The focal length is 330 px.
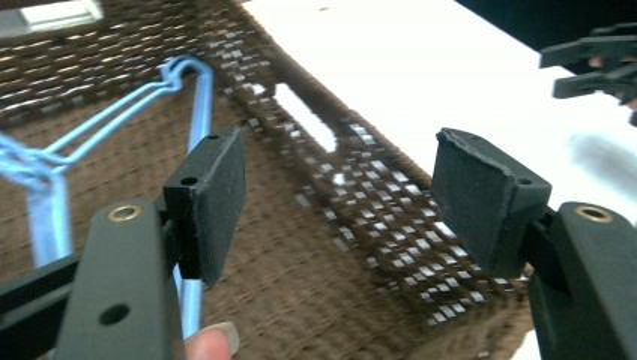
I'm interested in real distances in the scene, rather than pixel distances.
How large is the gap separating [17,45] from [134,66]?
9.1cm

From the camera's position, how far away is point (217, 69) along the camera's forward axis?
34.4 centimetres

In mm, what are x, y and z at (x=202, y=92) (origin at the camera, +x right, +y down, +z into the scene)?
(-126, -95, 351)

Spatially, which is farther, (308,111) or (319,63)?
(319,63)

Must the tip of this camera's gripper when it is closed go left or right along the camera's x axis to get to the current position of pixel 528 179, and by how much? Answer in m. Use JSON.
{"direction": "right", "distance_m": 0.046}

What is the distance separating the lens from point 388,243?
0.233 metres

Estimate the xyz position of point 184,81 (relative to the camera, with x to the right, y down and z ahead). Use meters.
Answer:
(-0.148, -0.109, 0.357)

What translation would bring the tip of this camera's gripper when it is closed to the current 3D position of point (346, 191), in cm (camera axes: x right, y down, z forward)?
(1.6, 1.3, 14.0)

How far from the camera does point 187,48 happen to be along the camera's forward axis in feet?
1.182

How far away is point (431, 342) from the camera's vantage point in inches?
8.30

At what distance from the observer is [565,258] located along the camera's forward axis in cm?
6.5

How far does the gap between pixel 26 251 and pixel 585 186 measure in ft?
1.811

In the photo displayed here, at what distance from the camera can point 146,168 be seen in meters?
0.286

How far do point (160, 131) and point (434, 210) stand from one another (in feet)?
0.854

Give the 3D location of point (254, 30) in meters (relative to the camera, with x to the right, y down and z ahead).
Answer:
(-0.052, -0.121, 0.263)

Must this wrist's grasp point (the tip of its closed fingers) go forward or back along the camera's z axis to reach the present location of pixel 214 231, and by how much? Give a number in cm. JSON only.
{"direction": "back", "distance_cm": 2.3}

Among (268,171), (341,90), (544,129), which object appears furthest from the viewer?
(544,129)

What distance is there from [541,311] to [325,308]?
0.191 meters

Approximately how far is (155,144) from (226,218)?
24.6 centimetres

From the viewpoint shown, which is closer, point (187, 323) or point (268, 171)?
point (187, 323)

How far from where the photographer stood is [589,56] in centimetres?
37.9

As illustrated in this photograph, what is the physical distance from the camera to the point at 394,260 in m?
0.236

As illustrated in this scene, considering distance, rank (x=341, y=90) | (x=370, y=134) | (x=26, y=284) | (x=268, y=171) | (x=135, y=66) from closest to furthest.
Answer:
1. (x=26, y=284)
2. (x=370, y=134)
3. (x=268, y=171)
4. (x=135, y=66)
5. (x=341, y=90)

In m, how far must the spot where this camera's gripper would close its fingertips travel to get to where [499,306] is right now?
0.131

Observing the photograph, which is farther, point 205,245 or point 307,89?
point 307,89

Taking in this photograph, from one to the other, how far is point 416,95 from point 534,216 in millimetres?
383

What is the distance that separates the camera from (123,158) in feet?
0.945
